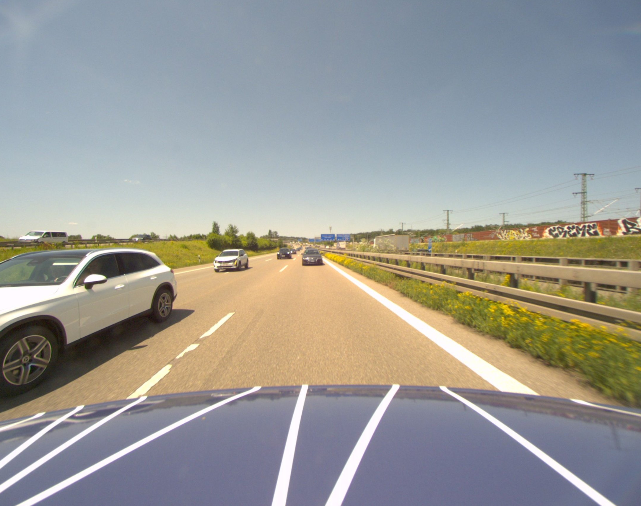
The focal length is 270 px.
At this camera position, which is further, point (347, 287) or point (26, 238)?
point (26, 238)

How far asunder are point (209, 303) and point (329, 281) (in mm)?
6006

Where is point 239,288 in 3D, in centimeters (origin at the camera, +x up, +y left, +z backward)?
(-153, 356, -1139)

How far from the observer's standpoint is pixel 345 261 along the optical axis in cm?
2177

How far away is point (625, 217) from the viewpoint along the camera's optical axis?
34130 millimetres

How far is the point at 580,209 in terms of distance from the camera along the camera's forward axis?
4877 cm

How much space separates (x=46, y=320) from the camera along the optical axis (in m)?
3.12

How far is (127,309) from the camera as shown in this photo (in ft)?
15.0

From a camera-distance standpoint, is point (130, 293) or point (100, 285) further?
point (130, 293)

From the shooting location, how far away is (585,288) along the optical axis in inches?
146

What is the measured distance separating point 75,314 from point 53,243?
2977 cm

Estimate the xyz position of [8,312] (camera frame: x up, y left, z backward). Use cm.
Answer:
(-70, 369, -295)

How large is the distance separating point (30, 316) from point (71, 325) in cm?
50

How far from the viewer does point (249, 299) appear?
885 centimetres

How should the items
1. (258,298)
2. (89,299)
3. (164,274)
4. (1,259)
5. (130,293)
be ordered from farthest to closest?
(1,259) > (258,298) > (164,274) > (130,293) > (89,299)

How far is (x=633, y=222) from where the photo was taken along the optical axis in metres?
33.4

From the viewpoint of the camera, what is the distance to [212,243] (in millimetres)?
63614

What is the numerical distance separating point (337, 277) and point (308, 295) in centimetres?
548

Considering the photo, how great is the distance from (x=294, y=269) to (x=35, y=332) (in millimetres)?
17889

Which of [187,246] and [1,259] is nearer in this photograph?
[1,259]

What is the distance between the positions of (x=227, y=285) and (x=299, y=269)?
28.5ft

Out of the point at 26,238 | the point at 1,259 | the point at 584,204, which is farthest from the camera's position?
the point at 584,204

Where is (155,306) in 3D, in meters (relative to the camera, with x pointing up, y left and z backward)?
(-1.12, 3.46, -5.41)
